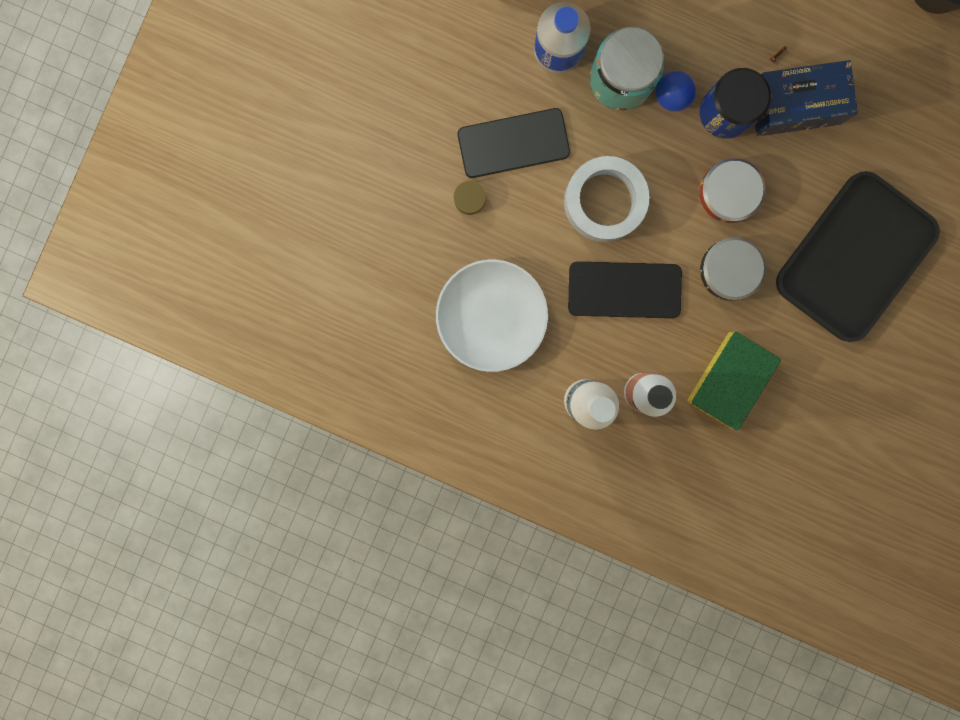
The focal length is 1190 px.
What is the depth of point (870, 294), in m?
1.65
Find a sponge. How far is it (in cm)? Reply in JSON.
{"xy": [734, 380], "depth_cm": 161.4}
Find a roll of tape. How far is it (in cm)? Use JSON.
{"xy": [624, 175], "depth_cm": 160.7}
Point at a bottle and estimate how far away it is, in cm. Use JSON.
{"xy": [650, 394], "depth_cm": 149.7}
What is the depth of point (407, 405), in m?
1.65
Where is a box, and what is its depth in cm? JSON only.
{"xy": [808, 98], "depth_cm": 157.1}
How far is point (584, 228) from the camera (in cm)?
160.3
